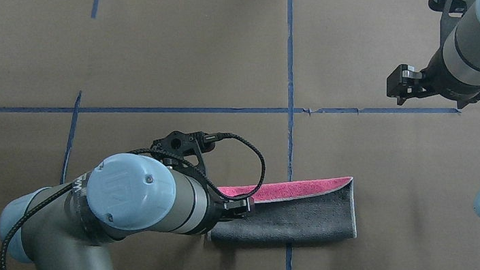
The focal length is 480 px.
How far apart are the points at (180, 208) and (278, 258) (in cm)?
29.9
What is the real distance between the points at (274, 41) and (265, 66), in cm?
5.9
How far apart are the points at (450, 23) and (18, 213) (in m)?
0.534
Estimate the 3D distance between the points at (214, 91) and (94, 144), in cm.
23.7
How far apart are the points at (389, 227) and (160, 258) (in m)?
0.392
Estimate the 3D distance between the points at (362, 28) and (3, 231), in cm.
73.0
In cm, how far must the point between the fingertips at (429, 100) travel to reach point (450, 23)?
16.8
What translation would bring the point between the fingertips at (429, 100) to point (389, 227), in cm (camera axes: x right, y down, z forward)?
-4.3, 20.5, 9.4
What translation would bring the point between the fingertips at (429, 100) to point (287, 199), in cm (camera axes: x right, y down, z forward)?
-21.8, 15.7, 9.4
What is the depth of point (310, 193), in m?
0.823
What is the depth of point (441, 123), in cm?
89.3
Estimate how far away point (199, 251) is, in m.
0.804
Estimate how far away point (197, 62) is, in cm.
93.5
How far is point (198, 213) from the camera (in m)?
0.590
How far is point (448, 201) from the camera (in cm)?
83.8
